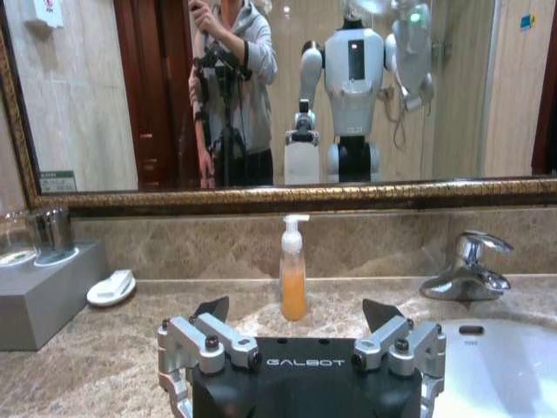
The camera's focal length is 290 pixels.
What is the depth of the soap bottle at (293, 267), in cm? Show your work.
Physical size ≈ 4.4 cm
Opposite edges: (279, 267), (304, 267)
Size in pixels = 304 - 279 = 25 px
Depth = focal length × physical size / size in pixels = 290 × 4.4 / 25 = 51.0 cm
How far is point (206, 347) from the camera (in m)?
0.12
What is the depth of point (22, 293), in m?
0.44
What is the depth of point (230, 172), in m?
1.42
